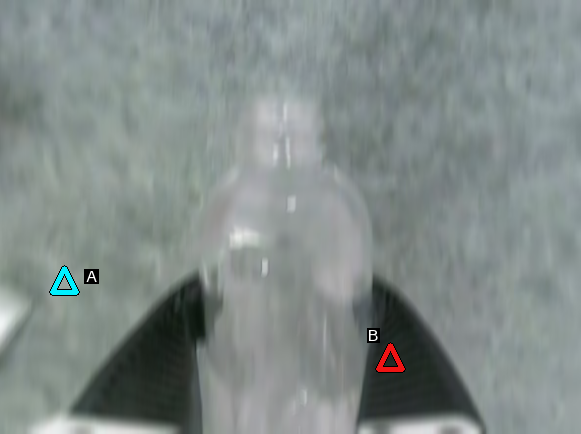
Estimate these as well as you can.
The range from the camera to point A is 7 inches.
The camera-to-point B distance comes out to 4 inches.
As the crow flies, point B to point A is 5 inches.
